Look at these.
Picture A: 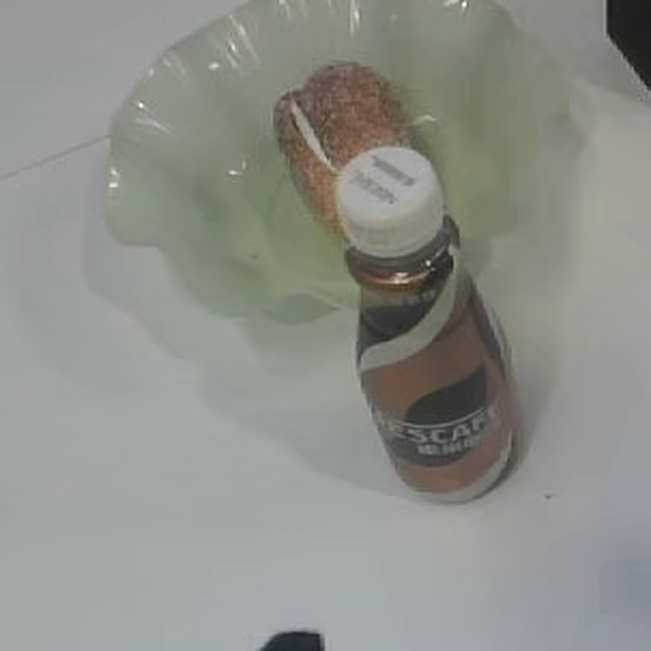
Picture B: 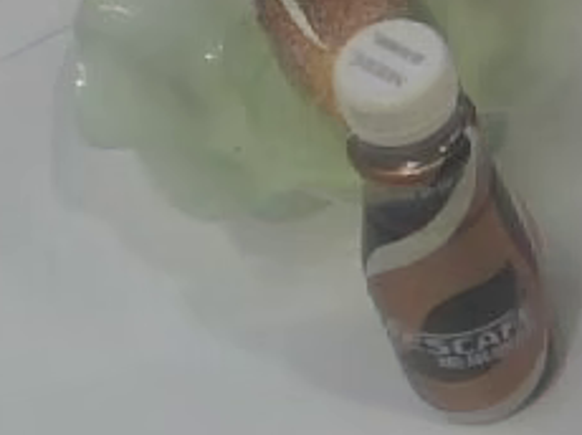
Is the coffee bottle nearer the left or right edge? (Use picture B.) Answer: Right
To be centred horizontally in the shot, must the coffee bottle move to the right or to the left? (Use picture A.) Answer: Left
